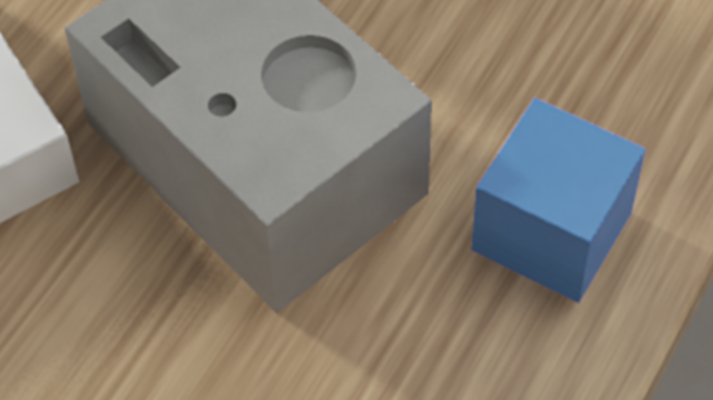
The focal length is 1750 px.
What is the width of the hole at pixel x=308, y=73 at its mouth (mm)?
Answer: ~33 millimeters
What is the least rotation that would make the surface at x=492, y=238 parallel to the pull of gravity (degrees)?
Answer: ~0°
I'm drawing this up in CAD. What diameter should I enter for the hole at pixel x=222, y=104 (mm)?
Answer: ~10 millimeters
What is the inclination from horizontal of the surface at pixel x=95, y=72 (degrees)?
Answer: ~89°
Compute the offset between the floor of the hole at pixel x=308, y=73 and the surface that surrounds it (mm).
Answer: ~7 millimeters
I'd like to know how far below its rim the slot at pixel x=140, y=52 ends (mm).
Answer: ~13 millimeters
